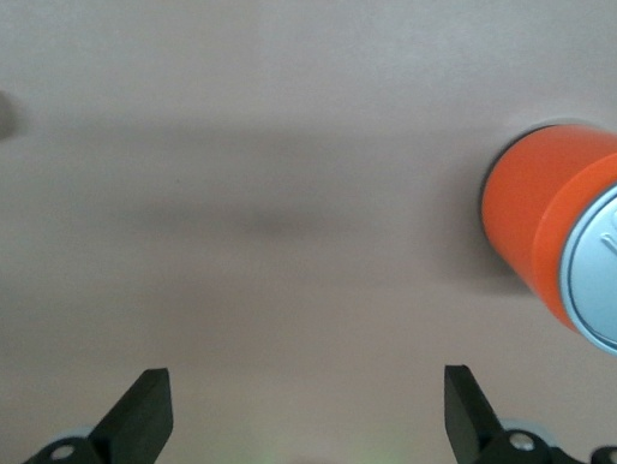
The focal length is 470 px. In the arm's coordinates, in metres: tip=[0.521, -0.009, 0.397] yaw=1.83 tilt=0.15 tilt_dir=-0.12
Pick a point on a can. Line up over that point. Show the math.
Can: at (604, 219)
Spot straight below the gripper: (344, 168)
Error right in the picture ≈ 0.203 m
Error up in the picture ≈ -0.003 m
Picture right, in the arm's axes = (cos(yaw), sin(yaw)) = (cos(1.83), sin(1.83)) = (-0.256, 0.967)
Picture up, in the arm's axes = (-sin(yaw), cos(yaw)) = (-0.967, -0.256)
Move = error right × picture right + error up × picture up = 0.203 × (-0.256, 0.967) + (-0.003) × (-0.967, -0.256) = (-0.049, 0.197) m
Goal = tip + move = (0.521, -0.009) + (-0.049, 0.197) = (0.472, 0.188) m
Length of the move = √((-0.049)² + 0.197²) = 0.203 m
Lined up before moving (within 0.02 m)? 0.203 ≥ 0.02, so no
